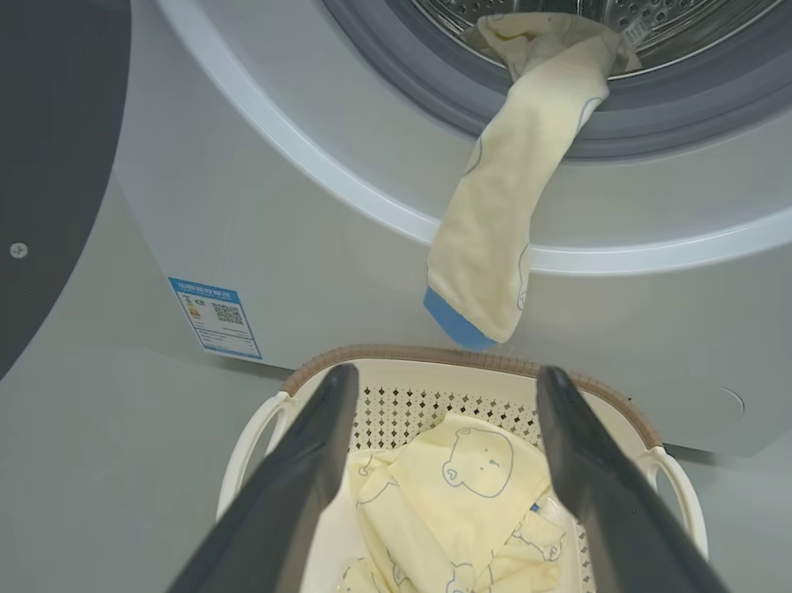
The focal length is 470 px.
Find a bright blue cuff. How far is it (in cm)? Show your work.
Pixel: (449, 315)
Opposite edges: (424, 298), (484, 350)
Span in pixels = √((484 − 424)² + (350 − 298)²) = 79 px
Actual span ≈ 6.0 cm
Depth = focal length × actual span ÷ span in pixels = 470 × 6.0 ÷ 79 = 35.7 cm
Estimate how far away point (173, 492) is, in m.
0.43
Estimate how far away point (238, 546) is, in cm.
6.3
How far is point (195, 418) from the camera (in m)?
0.48
